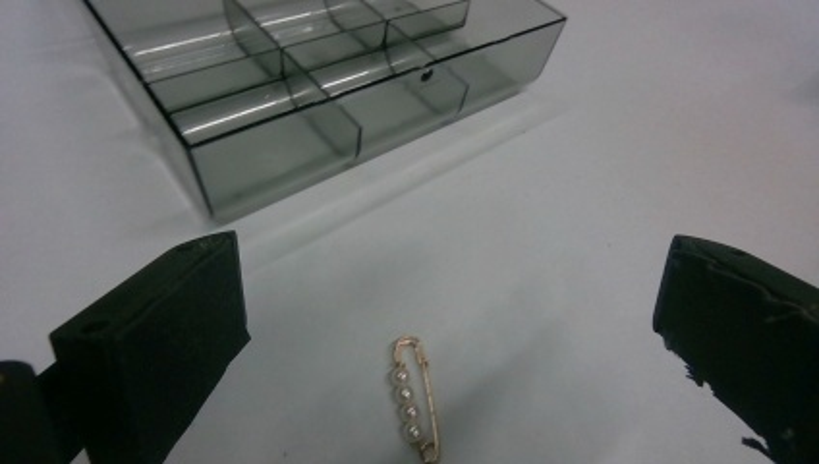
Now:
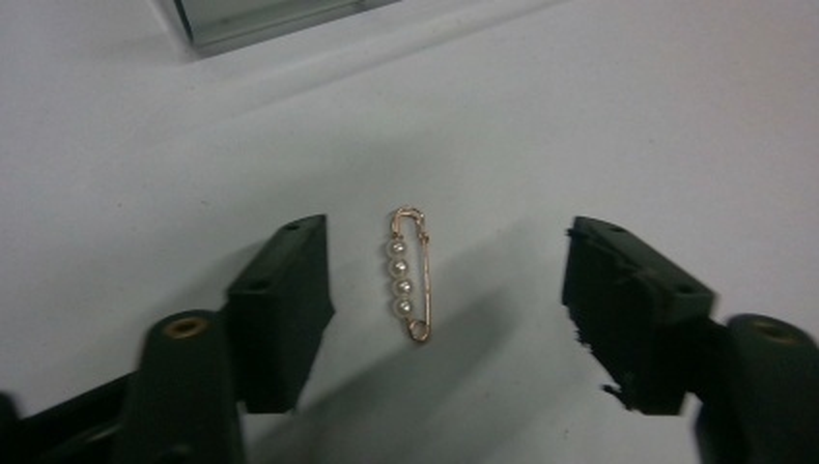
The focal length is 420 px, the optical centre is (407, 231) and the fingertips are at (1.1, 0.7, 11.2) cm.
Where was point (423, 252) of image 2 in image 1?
[425, 376]
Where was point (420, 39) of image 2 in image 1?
[400, 185]
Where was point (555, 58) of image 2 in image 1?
[516, 186]
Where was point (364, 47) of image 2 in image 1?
[353, 198]
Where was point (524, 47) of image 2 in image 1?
[489, 179]
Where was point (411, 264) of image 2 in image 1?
[415, 390]
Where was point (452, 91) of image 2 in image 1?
[433, 226]
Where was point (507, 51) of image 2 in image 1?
[474, 185]
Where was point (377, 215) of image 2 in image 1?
[379, 347]
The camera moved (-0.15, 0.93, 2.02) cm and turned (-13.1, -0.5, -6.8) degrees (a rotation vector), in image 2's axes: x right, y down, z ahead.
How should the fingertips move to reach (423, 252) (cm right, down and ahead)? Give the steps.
Match in image 1: (425, 376)
Lens distortion: small
Corrected for the turn = (425, 376) rotated by (13.1, 0.5, 6.8) degrees = (417, 276)
Shift in y = 276 - 252 = 24 px
Pixels from centre = 276 - 231 = 45 px
Depth = (focal length * move down - pixels from centre * move ahead) / shift = (420 * 0.93 - 45 * 2.02) / 24 = (390.6 - 90.9) / 24 = 299.7 / 24 = 12.5 cm
Right of the camera = (x - centre x) * depth / focal length = (423 - 407) * 12.5 / 420 = 0.5 cm
Down from the camera = (y - centre y) * depth / focal length = (252 - 231) * 12.5 / 420 = 0.6 cm
Offset = (right, down, depth) - fingertips = (0.5, 0.6, 12.5) - (1.1, 0.7, 11.2) = (-0.6, -0.1, 1.3) cm
Between the fingers? maybe
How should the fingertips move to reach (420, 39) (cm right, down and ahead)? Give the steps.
Match in image 1: (400, 185)
Lens distortion: small
Corrected for the turn = (400, 185) rotated by (13.1, 0.5, 6.8) degrees = (415, 83)
Shift in y = 83 - 39 = 44 px
Pixels from centre = 83 - 231 = -148 px
Depth = (focal length * move down - pixels from centre * move ahead) / shift = (420 * 0.93 - (-148) * 2.02) / 44 = (390.6 - (-298.96)) / 44 = 689.56 / 44 = 15.7 cm
Right of the camera = (x - centre x) * depth / focal length = (420 - 407) * 15.7 / 420 = 0.5 cm
Down from the camera = (y - centre y) * depth / focal length = (39 - 231) * 15.7 / 420 = -7.2 cm
Offset = (right, down, depth) - fingertips = (0.5, -7.2, 15.7) - (1.1, 0.7, 11.2) = (-0.6, -7.9, 4.5) cm
Between the fingers? no
